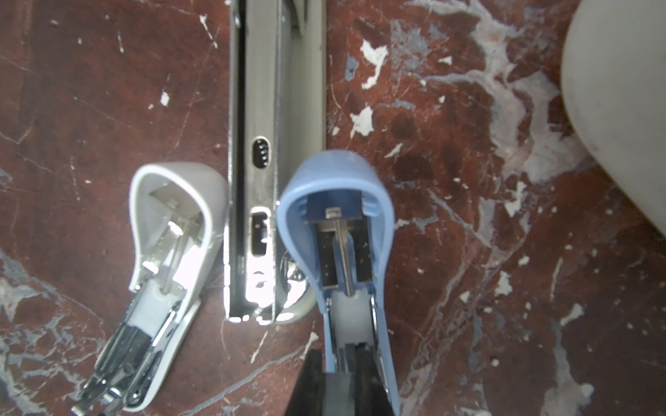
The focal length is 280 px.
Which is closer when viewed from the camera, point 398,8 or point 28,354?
point 398,8

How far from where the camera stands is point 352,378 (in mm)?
80

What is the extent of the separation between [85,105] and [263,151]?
0.306 ft

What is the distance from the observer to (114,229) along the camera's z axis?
0.406ft

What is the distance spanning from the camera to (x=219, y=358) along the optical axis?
123 millimetres

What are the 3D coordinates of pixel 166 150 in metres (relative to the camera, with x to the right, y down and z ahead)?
(-0.071, -0.023, 0.119)

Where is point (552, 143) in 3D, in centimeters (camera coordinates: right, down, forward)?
(8.4, -2.3, 10.6)

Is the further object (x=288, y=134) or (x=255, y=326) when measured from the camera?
(x=255, y=326)

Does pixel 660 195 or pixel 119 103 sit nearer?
pixel 660 195

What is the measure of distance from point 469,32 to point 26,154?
0.635 ft

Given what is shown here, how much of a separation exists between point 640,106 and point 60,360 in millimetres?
232

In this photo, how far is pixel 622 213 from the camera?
0.346ft

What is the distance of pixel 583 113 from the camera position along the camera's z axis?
88 mm

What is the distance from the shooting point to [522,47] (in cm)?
10.4

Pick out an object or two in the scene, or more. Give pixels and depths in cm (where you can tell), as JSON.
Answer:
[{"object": "long stapler", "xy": [275, 126], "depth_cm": 8.7}, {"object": "small blue stapler", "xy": [337, 233]}, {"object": "small white stapler", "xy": [164, 274], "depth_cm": 10.3}]

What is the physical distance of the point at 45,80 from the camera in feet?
0.399

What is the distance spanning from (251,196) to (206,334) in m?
0.071

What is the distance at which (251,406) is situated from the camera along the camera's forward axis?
124mm
